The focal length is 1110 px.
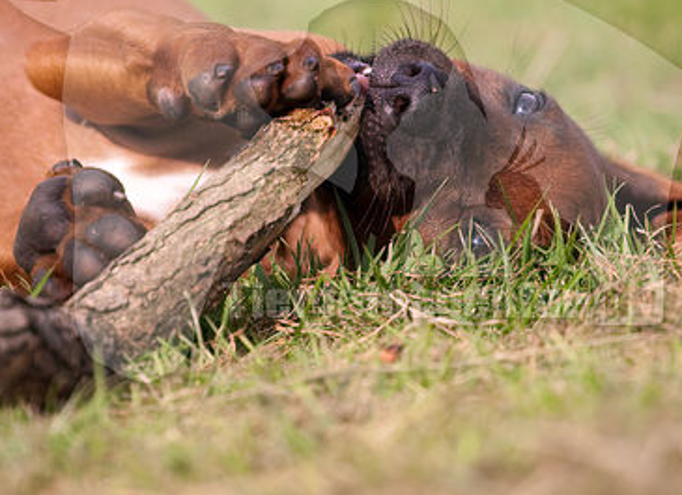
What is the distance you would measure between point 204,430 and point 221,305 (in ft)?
1.80

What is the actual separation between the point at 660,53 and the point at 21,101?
11.9 feet

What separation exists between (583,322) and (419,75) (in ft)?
2.50

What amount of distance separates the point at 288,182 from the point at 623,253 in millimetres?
922

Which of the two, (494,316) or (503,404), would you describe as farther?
(494,316)

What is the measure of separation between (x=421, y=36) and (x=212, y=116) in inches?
30.4

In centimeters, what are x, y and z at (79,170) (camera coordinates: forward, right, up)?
(266, -63, 18)

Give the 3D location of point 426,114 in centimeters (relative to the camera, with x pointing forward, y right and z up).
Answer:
(285, 22, 34)

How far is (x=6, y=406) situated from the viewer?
2257 mm

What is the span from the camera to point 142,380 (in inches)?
96.4

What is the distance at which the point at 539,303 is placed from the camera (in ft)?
9.07

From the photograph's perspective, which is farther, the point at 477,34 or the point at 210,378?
the point at 477,34

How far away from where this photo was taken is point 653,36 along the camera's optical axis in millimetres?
5968

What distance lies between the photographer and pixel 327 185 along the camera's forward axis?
2932 mm

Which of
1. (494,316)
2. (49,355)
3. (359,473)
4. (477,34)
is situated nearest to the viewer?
(359,473)

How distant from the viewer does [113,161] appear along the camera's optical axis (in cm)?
311

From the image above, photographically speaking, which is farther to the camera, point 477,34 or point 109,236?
point 477,34

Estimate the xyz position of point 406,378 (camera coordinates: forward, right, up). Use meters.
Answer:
(2.37, 0.14, -0.28)

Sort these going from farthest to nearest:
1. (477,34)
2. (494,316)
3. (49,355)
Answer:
(477,34) > (494,316) > (49,355)

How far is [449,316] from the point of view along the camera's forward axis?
9.01 feet

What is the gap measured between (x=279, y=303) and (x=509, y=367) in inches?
27.1

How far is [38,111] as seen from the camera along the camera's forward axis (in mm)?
3338

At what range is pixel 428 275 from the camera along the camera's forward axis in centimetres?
291
